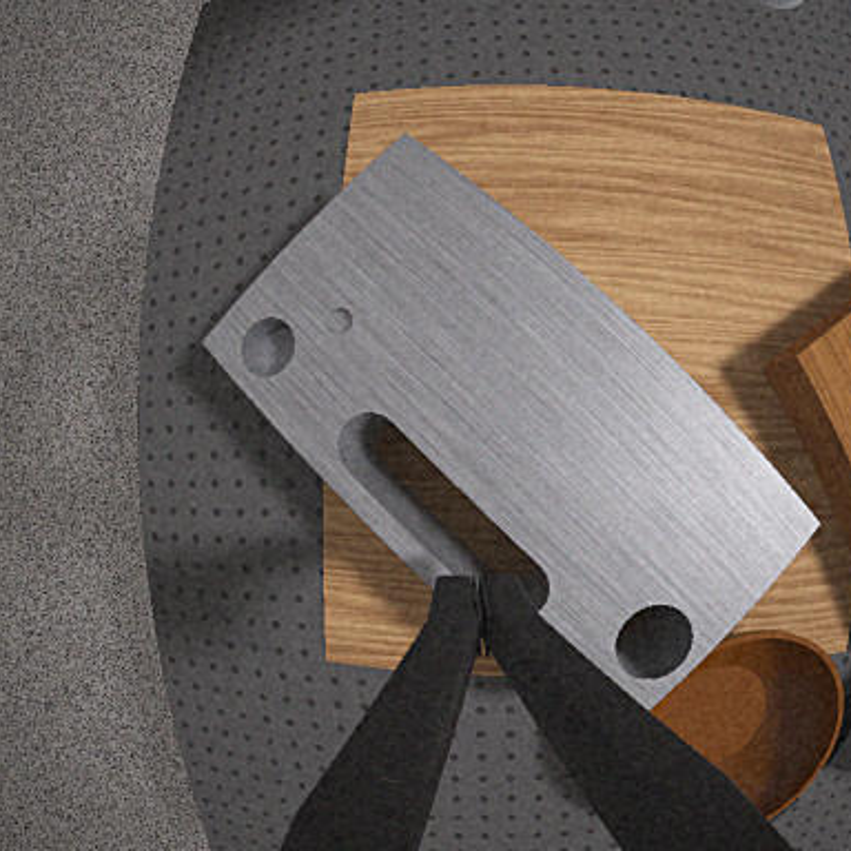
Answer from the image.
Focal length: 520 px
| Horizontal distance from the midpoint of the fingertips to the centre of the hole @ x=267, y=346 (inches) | 4.2 |
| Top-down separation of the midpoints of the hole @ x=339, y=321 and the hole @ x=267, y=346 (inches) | 1.1 |
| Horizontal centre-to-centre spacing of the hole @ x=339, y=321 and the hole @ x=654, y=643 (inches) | 6.1 |
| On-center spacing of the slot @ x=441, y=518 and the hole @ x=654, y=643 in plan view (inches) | 3.4 |
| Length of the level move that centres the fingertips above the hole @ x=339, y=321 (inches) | 3.8 |
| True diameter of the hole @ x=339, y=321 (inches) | 0.4 |
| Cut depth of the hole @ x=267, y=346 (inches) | 0.7 |
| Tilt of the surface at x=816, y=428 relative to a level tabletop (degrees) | 90 |
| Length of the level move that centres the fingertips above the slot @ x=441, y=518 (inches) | 0.8 |
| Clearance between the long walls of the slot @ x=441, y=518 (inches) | 0.9 |
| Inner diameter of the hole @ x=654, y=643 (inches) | 1.1 |
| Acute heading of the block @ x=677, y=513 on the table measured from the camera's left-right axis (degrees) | 44 |
